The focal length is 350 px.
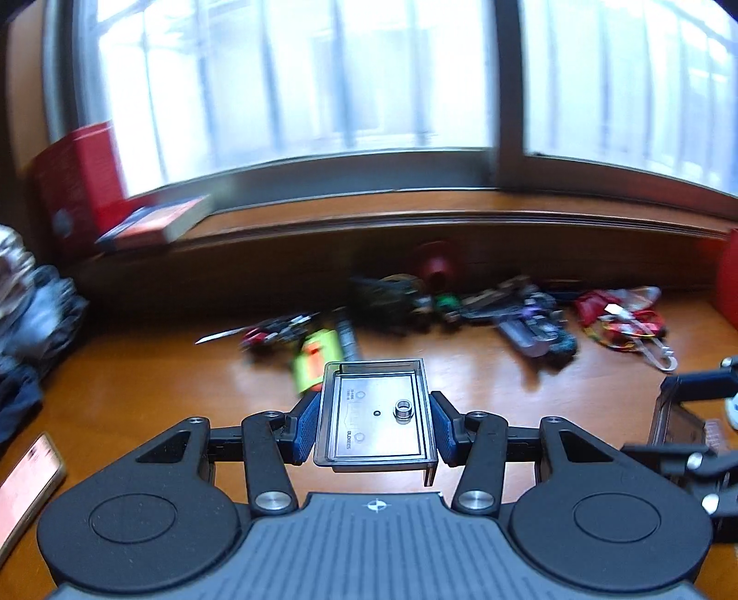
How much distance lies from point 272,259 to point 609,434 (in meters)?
0.356

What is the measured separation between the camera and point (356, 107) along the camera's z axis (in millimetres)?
479

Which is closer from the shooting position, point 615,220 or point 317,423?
point 317,423

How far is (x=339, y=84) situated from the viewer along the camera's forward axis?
1.495 feet

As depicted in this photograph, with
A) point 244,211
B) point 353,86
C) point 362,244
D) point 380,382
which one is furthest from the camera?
point 353,86

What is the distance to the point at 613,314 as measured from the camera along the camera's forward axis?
0.311m

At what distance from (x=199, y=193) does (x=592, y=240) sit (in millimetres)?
537

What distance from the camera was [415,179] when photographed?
0.440 meters

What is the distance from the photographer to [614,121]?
45.6 cm

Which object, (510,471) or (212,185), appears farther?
(212,185)

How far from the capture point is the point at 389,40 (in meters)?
0.410

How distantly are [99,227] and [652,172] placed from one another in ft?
2.740

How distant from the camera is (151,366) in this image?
316 mm

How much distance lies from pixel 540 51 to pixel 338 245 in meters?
0.485

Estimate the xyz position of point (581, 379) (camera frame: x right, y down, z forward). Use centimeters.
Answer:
(17.8, 5.4, 26.2)

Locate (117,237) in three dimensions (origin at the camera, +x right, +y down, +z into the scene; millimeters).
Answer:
(-337, -104, 346)

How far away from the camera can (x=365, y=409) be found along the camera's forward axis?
5.59 inches

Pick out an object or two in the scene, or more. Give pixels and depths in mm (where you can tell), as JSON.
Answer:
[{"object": "bench", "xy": [162, 392], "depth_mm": 284}, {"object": "dark marker pen", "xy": [346, 341], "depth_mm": 303}, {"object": "window sill", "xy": [415, 217]}, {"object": "carabiner", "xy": [623, 323], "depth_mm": 301}, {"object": "purple-grey gadget", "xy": [531, 332], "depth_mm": 300}, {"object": "green-and-orange toy", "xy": [316, 360]}]
